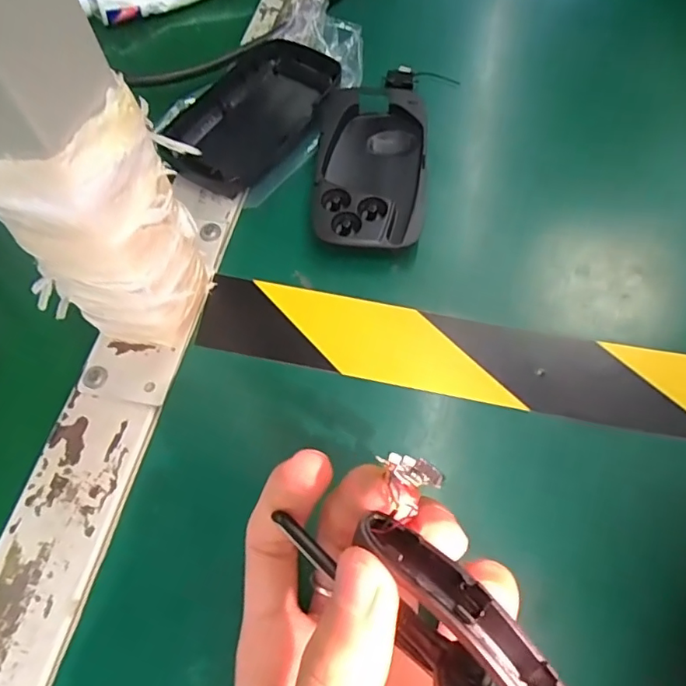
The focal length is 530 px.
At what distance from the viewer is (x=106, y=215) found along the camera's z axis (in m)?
0.166

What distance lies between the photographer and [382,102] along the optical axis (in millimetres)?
293

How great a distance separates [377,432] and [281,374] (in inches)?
1.91

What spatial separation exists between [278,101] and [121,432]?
0.682 ft

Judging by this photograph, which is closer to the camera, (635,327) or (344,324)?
(344,324)

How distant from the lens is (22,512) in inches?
8.16

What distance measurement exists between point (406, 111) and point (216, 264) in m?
0.133

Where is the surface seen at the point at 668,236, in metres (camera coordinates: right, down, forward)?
(0.403, -0.131, 0.658)

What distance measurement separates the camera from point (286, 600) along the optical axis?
0.164 metres

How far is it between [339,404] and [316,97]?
18.2cm

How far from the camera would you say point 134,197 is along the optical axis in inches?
6.86

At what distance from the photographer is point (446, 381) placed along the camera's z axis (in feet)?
0.752

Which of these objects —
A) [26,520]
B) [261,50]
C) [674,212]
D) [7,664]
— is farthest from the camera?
[674,212]

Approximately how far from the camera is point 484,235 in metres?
0.735

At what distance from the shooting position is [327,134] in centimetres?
28.7

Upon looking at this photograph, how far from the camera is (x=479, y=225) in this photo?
72.5 centimetres

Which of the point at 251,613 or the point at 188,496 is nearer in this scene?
the point at 251,613

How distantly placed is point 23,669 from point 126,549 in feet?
0.157

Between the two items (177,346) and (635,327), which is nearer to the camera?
(177,346)

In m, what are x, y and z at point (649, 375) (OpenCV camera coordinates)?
(0.130, 0.014, 0.227)

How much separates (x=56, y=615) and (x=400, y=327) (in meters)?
0.173

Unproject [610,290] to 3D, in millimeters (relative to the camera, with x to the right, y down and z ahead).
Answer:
(376, -74, 747)

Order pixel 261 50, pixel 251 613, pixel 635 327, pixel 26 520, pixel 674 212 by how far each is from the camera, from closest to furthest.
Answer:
pixel 251 613, pixel 26 520, pixel 261 50, pixel 674 212, pixel 635 327
